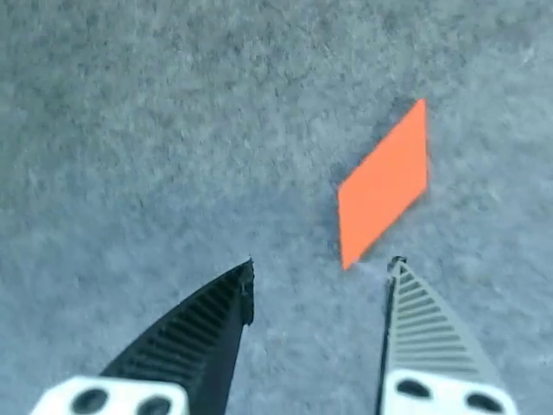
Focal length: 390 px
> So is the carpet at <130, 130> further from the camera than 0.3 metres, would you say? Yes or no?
no
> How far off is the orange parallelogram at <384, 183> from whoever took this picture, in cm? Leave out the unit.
15.8
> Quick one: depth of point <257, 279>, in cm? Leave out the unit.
18.3
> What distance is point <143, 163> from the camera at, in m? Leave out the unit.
0.186
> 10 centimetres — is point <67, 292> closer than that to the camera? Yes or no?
no
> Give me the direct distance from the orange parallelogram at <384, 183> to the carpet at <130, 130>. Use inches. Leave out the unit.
4.7
